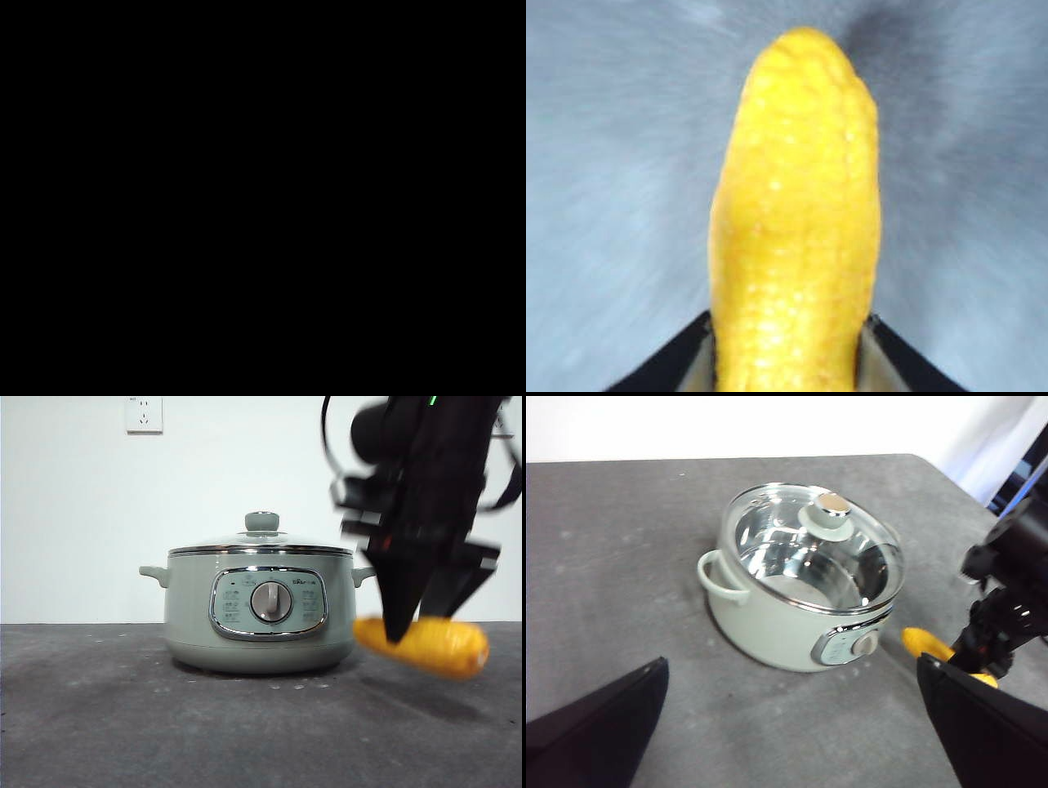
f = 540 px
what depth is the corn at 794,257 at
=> About 11.4 centimetres from the camera.
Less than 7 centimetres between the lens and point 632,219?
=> Nope.
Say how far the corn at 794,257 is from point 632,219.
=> The distance is about 8.8 centimetres.
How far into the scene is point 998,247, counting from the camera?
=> Looks like 17.5 centimetres.
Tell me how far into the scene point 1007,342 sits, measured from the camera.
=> About 18.1 centimetres from the camera.
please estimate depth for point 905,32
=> Estimated at 16.3 centimetres.
